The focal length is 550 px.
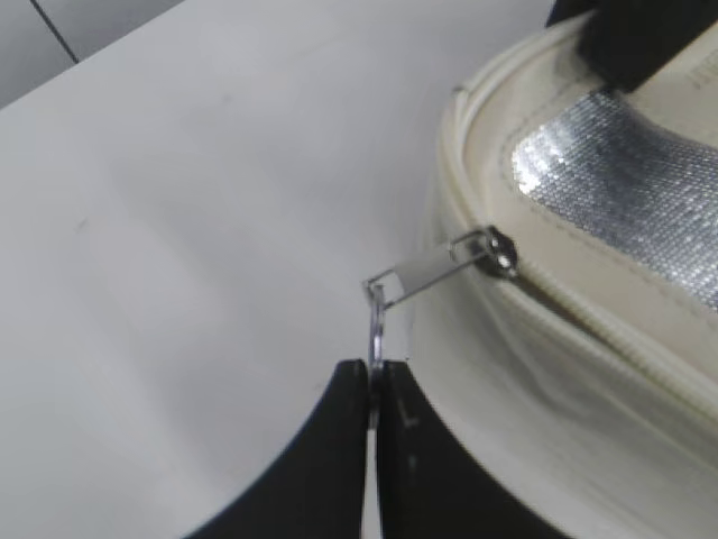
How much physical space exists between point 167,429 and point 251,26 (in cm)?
24.5

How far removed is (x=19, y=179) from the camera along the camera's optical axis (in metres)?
0.309

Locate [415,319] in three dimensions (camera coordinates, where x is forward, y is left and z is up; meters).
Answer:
(0.256, -0.026, -0.032)

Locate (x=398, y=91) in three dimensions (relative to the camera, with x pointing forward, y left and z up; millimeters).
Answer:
(319, -23, 92)

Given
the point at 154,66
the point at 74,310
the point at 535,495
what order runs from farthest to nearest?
1. the point at 154,66
2. the point at 74,310
3. the point at 535,495

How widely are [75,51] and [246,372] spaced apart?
247 millimetres

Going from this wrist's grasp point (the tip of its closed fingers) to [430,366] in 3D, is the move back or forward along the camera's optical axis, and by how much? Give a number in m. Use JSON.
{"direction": "forward", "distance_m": 0.126}

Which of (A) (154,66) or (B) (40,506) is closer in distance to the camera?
(B) (40,506)

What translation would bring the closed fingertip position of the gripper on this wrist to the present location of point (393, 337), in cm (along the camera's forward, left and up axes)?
(13.6, -1.3, -0.5)

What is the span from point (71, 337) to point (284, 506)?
23.6cm

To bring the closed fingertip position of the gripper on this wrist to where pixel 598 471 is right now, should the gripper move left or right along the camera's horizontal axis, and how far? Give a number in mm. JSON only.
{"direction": "right", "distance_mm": 90}

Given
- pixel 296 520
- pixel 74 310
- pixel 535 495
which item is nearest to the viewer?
pixel 296 520

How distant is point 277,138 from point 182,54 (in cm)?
9.3

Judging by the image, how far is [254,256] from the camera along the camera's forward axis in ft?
0.912

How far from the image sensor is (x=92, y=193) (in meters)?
0.302

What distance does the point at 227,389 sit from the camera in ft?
0.819

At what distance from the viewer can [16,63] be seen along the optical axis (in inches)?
13.18

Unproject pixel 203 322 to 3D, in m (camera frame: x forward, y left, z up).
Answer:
(0.264, 0.074, -0.034)

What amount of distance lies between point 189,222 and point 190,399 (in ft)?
0.301

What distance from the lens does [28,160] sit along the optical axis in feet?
1.034

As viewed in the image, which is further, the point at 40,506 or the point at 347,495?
the point at 40,506

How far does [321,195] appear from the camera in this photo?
29.1 centimetres

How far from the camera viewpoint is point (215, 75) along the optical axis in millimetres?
334

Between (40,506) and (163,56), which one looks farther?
(163,56)

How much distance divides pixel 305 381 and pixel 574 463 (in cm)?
11.6

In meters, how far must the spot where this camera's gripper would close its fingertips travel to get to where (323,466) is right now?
0.043

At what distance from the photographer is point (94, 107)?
1.080ft
